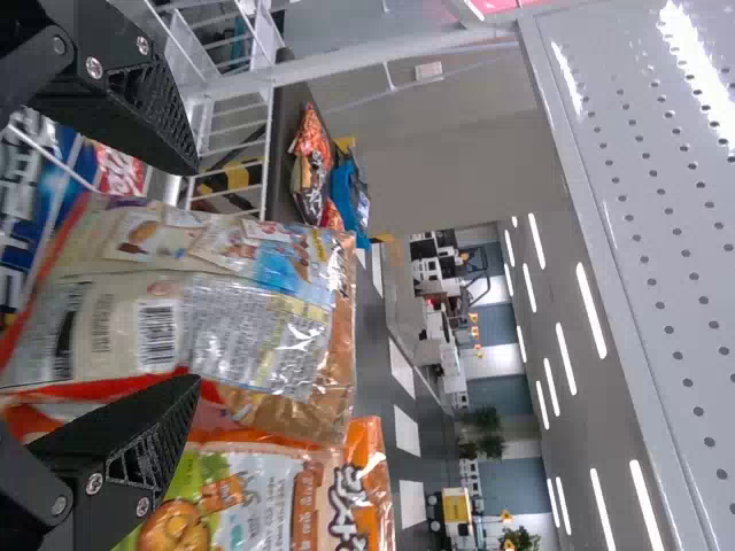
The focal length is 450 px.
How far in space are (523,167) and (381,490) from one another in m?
1.99

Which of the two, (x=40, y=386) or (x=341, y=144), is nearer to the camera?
(x=40, y=386)

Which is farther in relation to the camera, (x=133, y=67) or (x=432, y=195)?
(x=432, y=195)

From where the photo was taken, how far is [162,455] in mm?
125

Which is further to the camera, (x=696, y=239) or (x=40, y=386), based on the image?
(x=696, y=239)

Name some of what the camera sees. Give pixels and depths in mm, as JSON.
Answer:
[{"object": "brown bag", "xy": [231, 311], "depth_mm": 261}, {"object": "orange bag", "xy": [265, 495], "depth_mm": 239}]

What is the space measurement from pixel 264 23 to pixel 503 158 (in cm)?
122.9

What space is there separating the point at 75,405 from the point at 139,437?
0.548 feet

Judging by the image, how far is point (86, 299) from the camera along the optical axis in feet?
0.79

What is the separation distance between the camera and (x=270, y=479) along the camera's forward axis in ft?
0.80

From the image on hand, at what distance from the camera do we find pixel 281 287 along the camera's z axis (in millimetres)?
275

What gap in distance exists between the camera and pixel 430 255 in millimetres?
7426

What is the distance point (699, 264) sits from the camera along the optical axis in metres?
0.28

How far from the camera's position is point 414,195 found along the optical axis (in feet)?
7.20

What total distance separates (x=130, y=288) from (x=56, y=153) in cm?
17.3

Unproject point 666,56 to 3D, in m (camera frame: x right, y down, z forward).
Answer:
(0.234, -0.172, 0.356)

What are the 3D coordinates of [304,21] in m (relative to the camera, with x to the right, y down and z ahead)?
(-0.364, -1.359, 2.419)

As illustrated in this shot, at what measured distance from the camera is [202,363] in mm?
256
